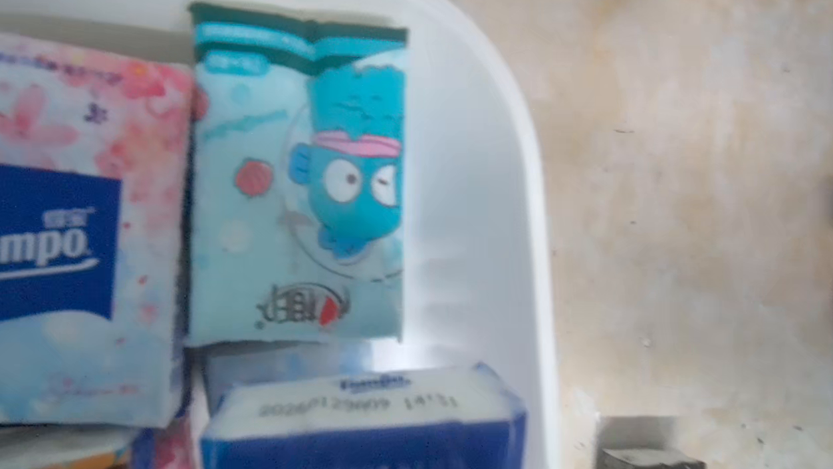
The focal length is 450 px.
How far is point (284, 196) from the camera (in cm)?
10.5
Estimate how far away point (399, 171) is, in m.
0.11
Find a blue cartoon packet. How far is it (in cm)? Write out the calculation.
Position in the image: (298, 109)
Edges: (296, 340), (298, 20)
Size in pixels = sqrt((298 - 296)^2 + (340 - 20)^2) = 320 px
Real size: about 7.2 cm
Distance = focal length * real size / size in pixels = 450 * 7.2 / 320 = 10.1 cm
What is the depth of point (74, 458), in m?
0.09
